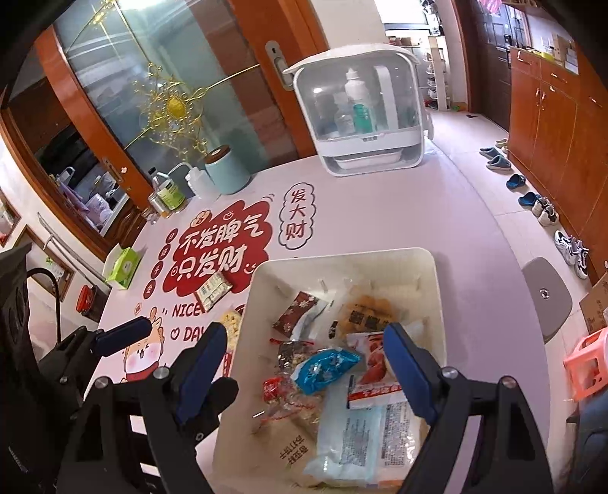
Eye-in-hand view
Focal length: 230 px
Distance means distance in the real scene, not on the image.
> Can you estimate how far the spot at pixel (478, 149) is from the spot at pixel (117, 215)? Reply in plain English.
As the crow flies, the spot at pixel (117, 215) to the spot at pixel (478, 149) is 117.4 inches.
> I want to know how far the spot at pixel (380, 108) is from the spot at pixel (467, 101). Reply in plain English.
Straight-line distance, the spot at pixel (380, 108) to the spot at pixel (467, 101): 113.1 inches.
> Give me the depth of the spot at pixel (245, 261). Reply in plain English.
The camera sees the spot at pixel (245, 261) at a depth of 18.6 inches.
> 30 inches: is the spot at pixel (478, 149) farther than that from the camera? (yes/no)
Yes.
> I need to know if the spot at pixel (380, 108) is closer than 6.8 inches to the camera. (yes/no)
No.
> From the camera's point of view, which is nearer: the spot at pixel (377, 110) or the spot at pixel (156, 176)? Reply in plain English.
Out of the spot at pixel (377, 110) and the spot at pixel (156, 176), closest to the camera is the spot at pixel (377, 110).
